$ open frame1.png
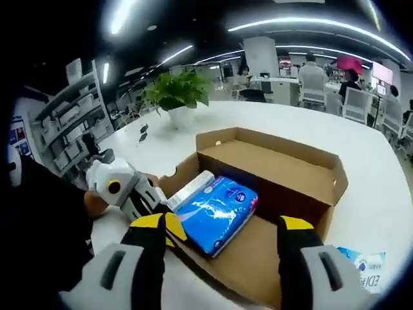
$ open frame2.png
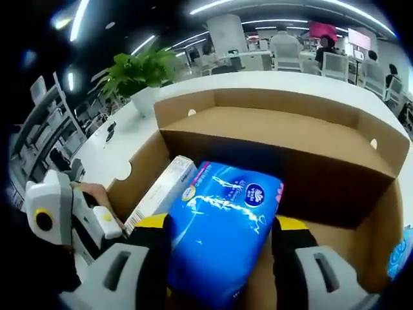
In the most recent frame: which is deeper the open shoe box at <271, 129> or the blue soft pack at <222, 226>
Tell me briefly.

Looks like the open shoe box.

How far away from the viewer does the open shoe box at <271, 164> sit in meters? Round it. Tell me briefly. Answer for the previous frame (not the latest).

Roughly 0.25 m from the viewpoint.

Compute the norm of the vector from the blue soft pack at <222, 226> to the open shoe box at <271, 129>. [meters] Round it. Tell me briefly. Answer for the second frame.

0.10 m

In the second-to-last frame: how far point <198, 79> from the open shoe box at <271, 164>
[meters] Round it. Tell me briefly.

Estimated: 0.56 m.

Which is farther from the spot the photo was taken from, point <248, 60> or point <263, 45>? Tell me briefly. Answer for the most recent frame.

Farther: point <263, 45>

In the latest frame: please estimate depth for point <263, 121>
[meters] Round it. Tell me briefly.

It's about 0.16 m away.

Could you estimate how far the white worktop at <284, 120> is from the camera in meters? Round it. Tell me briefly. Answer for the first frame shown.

Its depth is about 0.58 m.

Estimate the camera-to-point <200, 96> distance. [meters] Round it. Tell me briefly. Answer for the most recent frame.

0.23 m.

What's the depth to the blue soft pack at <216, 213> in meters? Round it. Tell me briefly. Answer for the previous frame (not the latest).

The depth is 0.20 m.

